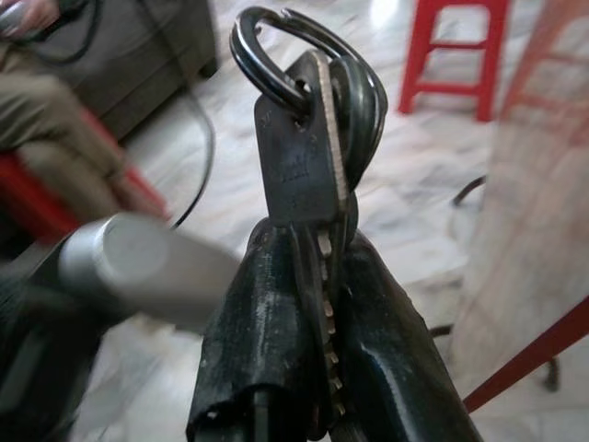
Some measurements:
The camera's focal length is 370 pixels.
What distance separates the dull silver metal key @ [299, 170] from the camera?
Somewhere near 2.7 in.
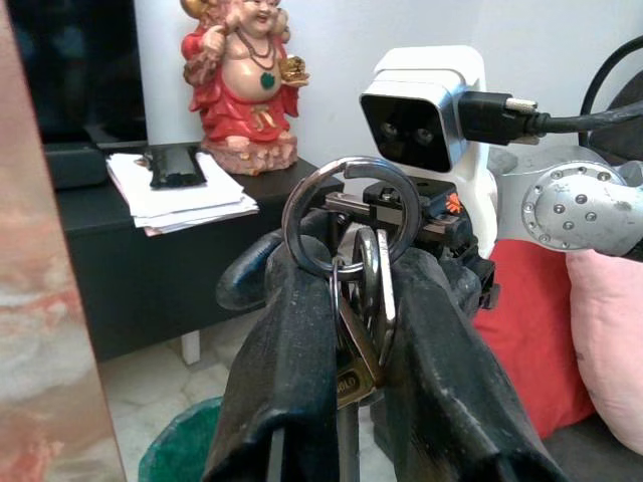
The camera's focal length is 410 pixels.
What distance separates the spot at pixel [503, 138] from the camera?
Somewhere near 6.0 in.
